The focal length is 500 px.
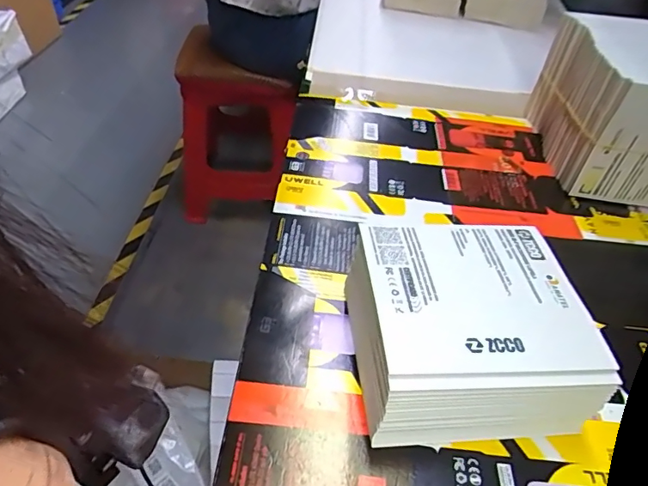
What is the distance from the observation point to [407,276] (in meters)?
0.289

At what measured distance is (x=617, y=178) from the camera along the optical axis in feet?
1.397

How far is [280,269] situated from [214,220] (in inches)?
43.98

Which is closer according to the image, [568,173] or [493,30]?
[568,173]

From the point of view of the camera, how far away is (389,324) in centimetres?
26.5

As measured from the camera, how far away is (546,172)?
0.476m

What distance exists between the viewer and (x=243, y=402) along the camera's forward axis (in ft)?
0.921

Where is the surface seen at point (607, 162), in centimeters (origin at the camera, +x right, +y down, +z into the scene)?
(23.7, -6.7, 41.9)

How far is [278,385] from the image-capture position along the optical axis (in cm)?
29.0

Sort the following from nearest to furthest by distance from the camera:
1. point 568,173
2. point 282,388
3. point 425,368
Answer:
point 425,368
point 282,388
point 568,173

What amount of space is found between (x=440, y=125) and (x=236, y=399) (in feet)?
1.193

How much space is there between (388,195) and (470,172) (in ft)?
0.303

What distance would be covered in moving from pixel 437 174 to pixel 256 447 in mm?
298

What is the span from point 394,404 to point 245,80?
115.7 cm

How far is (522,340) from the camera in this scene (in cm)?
26.4

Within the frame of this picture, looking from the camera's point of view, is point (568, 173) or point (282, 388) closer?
point (282, 388)

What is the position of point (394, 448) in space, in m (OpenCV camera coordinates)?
(0.038, 0.111, 0.270)

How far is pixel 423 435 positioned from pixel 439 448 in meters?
0.014

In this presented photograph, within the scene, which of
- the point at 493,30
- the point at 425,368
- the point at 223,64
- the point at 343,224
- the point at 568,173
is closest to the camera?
the point at 425,368

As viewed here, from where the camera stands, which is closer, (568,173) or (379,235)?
(379,235)

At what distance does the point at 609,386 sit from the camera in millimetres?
259

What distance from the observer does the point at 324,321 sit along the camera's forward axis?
12.89 inches

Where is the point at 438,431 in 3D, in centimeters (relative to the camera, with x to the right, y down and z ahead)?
(6.1, 10.1, 26.7)
